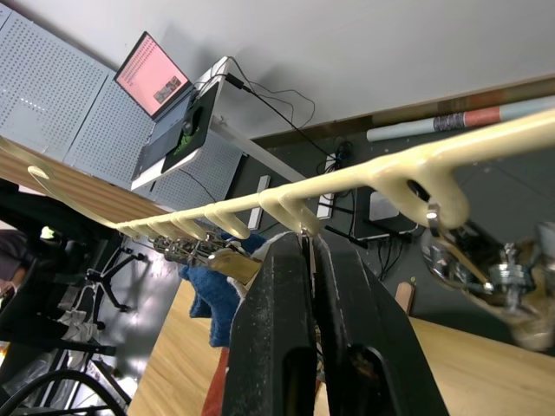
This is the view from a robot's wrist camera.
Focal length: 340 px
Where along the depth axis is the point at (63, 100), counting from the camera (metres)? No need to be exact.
Depth: 1.48 m.
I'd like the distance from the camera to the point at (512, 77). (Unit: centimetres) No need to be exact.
Roughly 99 cm.
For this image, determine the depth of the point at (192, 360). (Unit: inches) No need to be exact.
The point at (192, 360) sits about 21 in away.
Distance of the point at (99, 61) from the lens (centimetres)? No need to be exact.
Estimated at 157 cm.
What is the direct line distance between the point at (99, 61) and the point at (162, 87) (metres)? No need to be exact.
Roughly 0.52 m.
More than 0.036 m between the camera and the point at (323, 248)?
yep
